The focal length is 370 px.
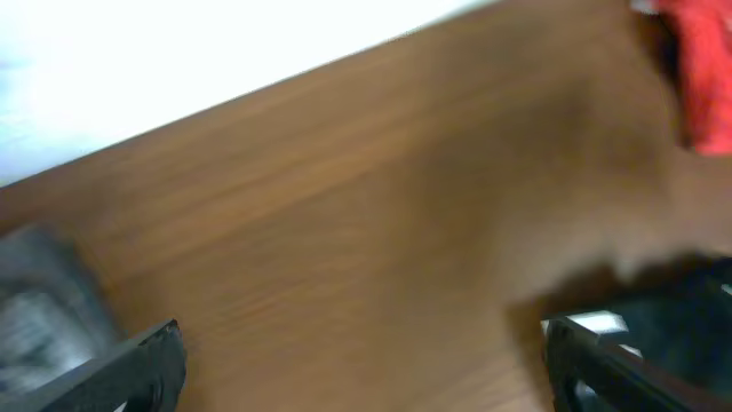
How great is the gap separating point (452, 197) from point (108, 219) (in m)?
0.367

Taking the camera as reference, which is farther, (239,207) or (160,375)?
(239,207)

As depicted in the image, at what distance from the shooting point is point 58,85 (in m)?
0.322

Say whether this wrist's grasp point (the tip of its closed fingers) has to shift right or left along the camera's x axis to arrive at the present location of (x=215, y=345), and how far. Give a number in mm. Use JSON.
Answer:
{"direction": "left", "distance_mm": 145}

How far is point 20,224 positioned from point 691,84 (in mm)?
768

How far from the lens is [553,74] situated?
0.459m

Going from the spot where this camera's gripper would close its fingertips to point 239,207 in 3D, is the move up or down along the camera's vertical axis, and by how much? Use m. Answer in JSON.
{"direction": "up", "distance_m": 0.033}

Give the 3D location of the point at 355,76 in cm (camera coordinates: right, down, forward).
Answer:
(-1.5, -15.8, 44.9)

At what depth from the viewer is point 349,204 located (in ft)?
1.312

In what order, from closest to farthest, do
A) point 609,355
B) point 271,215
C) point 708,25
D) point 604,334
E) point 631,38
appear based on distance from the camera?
point 609,355, point 604,334, point 271,215, point 708,25, point 631,38

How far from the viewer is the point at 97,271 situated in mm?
370

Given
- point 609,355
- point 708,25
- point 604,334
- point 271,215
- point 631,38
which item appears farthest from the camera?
point 631,38

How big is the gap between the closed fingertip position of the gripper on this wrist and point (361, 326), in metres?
0.280

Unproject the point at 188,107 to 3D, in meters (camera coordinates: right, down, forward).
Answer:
(-0.202, -0.112, 0.416)

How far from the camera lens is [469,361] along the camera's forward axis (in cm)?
35.6

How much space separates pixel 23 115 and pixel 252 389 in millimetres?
325

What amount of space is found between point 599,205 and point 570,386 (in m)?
0.389

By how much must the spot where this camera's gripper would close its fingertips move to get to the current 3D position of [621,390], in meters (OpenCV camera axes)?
(0.048, 0.000, -0.027)

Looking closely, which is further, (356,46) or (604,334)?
(356,46)

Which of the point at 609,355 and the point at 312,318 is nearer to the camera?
the point at 609,355

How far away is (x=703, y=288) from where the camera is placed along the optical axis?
0.354 meters

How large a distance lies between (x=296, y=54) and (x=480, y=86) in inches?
8.74

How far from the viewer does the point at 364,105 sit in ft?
1.435

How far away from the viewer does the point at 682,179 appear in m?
0.421

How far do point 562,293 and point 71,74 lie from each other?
1.651ft

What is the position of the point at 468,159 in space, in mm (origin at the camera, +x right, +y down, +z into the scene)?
(114, -53, 420)

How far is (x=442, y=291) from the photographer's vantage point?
0.375m
